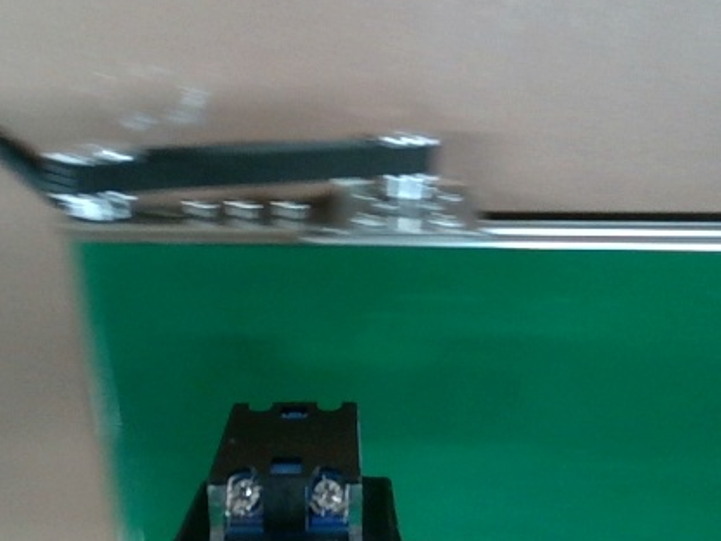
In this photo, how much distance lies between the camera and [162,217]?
0.215 m

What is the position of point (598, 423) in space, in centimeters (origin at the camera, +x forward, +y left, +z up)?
(22.3, -7.8, -5.0)

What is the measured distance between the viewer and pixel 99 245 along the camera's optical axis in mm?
212

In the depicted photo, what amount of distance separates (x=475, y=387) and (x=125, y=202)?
12.8 cm

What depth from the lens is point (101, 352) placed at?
0.227 metres

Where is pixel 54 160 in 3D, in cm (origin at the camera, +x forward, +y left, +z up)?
(20.5, 9.5, 3.4)

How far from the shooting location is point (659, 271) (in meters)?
0.204

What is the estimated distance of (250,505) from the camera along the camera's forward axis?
0.129 meters

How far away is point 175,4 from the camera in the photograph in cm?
24.8

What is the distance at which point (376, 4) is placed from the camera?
0.246 m

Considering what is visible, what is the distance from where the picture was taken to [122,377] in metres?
0.229

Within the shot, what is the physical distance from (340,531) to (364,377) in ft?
0.305

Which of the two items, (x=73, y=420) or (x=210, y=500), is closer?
(x=210, y=500)

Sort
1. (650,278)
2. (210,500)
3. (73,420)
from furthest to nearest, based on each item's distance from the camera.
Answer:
1. (73,420)
2. (650,278)
3. (210,500)

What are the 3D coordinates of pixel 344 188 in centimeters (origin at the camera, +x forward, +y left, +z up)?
(22.7, 0.6, 2.8)

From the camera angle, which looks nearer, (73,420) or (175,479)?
(175,479)

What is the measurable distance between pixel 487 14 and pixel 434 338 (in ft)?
0.399

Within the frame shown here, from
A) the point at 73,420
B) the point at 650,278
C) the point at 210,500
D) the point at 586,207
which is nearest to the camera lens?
the point at 210,500

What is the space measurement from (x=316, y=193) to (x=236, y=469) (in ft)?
0.376

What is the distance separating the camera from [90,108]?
26.3 centimetres

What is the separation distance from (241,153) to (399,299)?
0.070m

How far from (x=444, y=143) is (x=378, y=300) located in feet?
0.271

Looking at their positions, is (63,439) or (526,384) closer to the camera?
(526,384)
